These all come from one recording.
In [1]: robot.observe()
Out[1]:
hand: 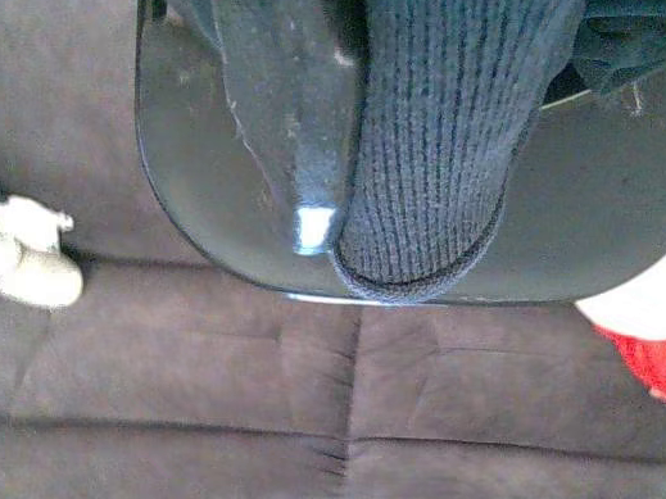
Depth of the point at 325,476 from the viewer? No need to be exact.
78 centimeters
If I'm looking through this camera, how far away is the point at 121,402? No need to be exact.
77 centimeters
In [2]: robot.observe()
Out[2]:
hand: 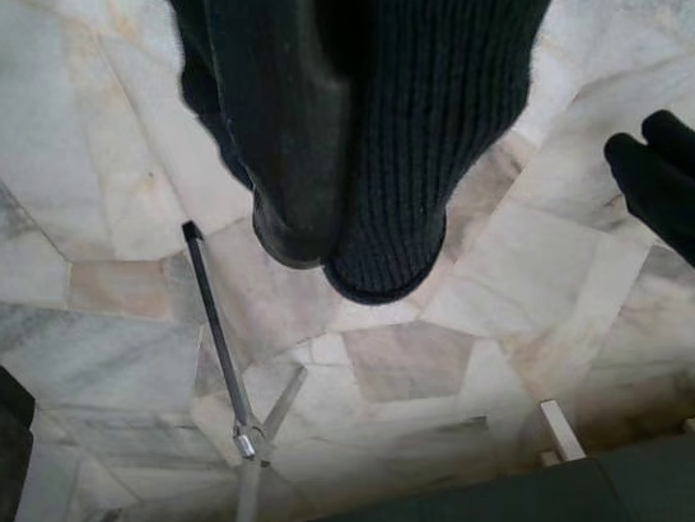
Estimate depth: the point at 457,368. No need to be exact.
99 centimeters
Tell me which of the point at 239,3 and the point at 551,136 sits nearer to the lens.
the point at 239,3
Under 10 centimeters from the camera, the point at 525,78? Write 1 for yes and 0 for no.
1
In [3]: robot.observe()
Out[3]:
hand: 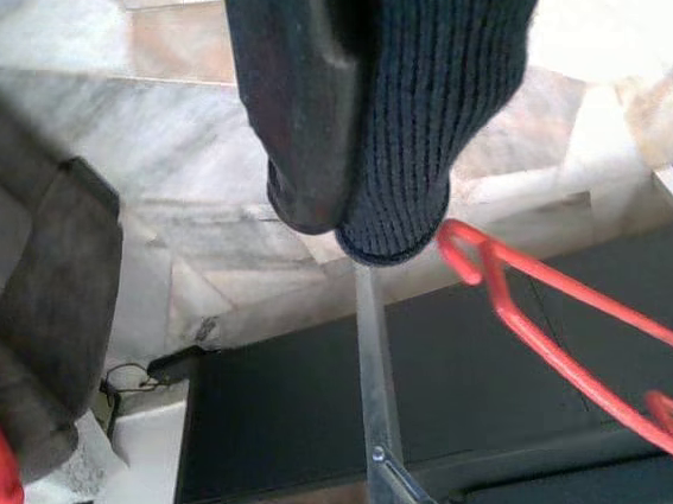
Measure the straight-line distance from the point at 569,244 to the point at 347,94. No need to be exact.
105 centimeters
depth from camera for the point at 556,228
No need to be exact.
97 centimeters
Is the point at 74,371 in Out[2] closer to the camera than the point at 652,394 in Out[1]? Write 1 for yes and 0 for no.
0
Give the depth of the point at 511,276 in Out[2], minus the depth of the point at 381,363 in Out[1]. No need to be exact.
13 centimeters
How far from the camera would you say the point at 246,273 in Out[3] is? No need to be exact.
100 centimeters
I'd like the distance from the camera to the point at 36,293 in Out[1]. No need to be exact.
75 centimeters
